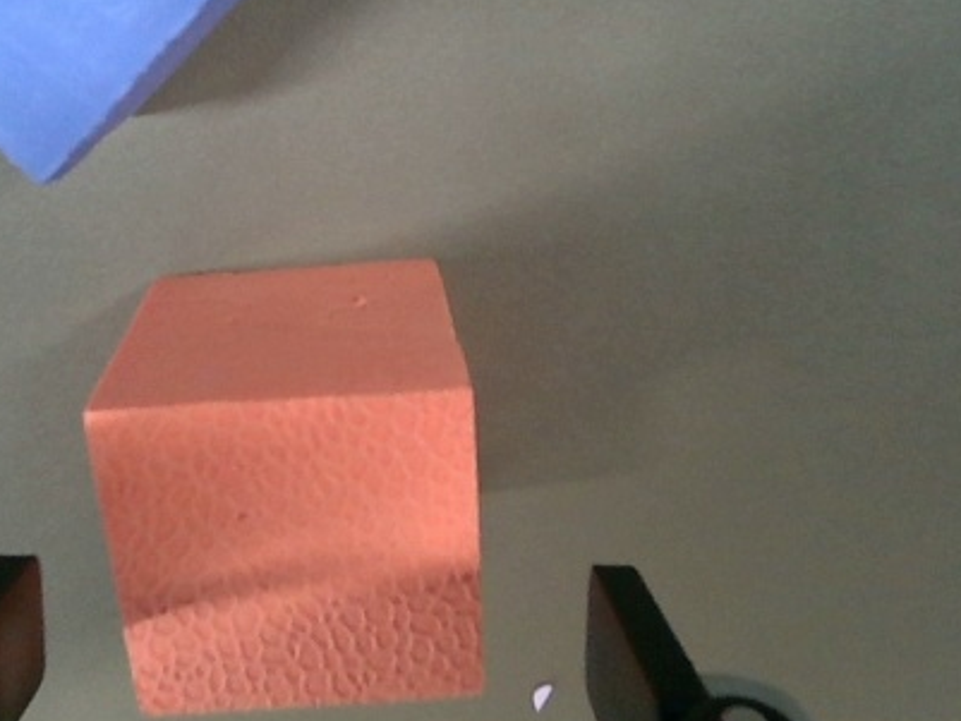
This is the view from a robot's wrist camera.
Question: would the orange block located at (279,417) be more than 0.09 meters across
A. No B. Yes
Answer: A

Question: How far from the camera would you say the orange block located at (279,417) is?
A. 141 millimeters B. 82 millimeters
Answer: A

